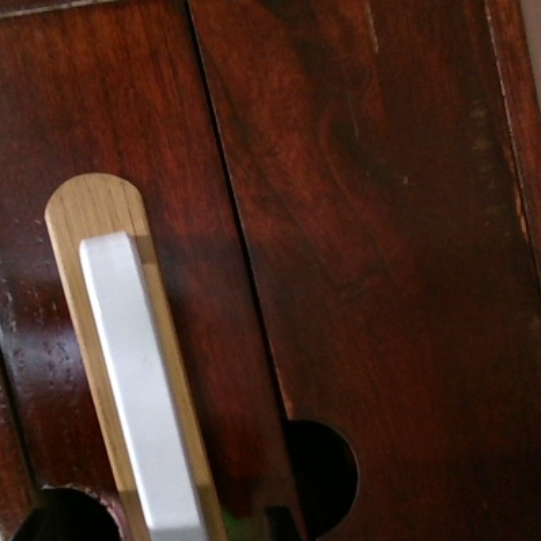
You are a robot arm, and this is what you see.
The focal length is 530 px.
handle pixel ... (150, 447)
